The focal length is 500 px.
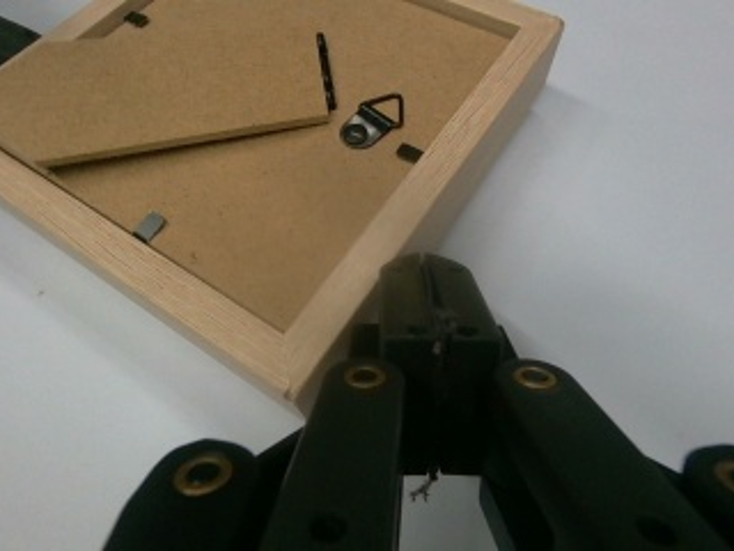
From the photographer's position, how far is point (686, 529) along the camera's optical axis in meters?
0.046

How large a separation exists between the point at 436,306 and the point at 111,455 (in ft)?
0.279

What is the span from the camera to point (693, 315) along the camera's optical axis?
12.2cm

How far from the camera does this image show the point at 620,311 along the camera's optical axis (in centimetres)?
12.4

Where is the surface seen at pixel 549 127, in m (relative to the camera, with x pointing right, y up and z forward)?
(0.056, 0.046, 0.153)

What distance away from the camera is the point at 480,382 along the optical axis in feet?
0.237

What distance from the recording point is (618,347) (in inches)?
4.71

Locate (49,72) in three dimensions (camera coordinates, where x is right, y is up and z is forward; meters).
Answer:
(-0.070, 0.045, 0.110)

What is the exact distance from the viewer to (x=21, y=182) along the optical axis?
101mm

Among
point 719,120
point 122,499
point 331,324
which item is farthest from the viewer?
point 719,120

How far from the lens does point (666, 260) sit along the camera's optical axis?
130 millimetres

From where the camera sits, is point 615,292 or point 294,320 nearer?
point 294,320

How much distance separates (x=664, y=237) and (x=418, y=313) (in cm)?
9.3

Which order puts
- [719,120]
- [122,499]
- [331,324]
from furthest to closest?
[719,120]
[122,499]
[331,324]

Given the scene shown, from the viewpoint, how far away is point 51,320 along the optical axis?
0.425 ft

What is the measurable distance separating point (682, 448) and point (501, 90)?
8.8cm

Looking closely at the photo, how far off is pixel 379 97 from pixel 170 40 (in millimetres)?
64

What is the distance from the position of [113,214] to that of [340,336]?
51 millimetres

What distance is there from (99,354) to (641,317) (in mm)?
135

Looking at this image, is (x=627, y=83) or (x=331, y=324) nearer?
(x=331, y=324)

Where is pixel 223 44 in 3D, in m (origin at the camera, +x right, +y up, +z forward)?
(-0.037, 0.060, 0.130)

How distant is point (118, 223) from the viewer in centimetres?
9.5

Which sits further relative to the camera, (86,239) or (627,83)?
(627,83)
